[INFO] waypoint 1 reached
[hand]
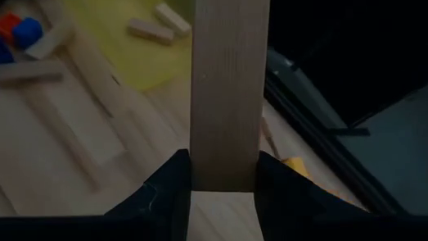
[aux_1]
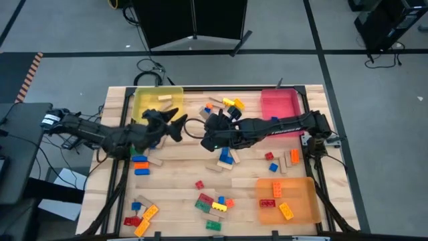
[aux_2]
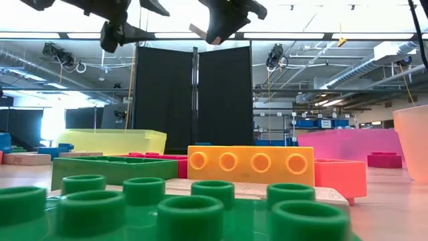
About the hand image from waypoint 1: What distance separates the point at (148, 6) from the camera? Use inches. From where the picture was taken, the point at (148, 6) is about 19.2 inches away.
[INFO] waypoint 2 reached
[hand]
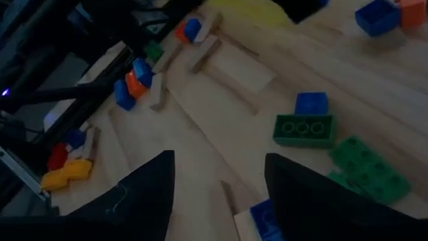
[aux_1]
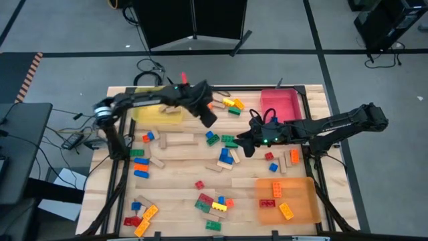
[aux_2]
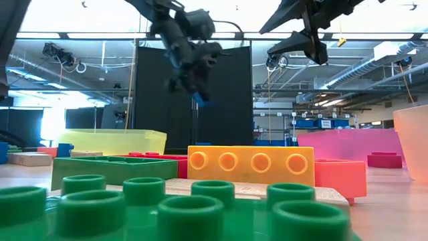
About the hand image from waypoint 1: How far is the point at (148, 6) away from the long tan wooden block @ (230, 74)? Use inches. A string stretched from the point at (148, 6) to the long tan wooden block @ (230, 74) would measure 18.0 inches.
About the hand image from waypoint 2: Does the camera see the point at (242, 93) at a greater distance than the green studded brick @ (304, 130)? Yes
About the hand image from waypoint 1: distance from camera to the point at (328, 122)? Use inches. The point at (328, 122) sits 69.3 inches from the camera.
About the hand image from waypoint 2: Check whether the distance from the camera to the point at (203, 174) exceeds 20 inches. No
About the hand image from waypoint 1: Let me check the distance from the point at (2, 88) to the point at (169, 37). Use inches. The point at (2, 88) and the point at (169, 37) sit about 9.9 inches from each other.
